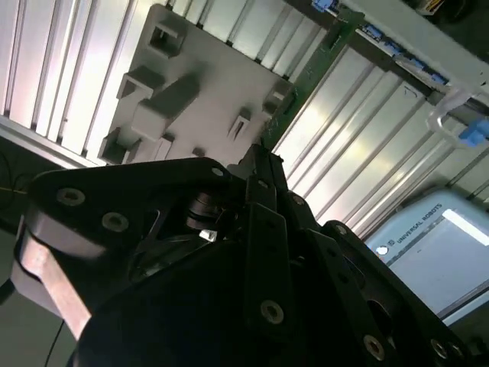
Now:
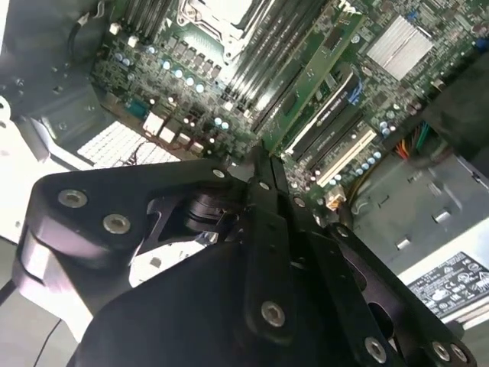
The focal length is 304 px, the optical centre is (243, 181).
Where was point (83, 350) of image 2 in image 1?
on the gripper
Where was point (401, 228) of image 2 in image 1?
out of view
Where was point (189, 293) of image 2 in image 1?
on the gripper
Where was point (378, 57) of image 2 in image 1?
out of view
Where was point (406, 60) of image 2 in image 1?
out of view
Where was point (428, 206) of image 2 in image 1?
out of view
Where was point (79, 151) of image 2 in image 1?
out of view
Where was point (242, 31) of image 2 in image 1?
out of view
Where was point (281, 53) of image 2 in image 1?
out of view
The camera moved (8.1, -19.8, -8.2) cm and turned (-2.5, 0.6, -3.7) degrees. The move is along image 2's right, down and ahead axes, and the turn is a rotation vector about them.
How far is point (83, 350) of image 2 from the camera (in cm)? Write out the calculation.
Same point in image 1: it moves with the camera, so can't triangulate
Estimated depth ≈ 5.0 cm
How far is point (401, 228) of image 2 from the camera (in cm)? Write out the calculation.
Same point in image 1: out of view, so can't triangulate
Estimated depth ≈ 27.2 cm
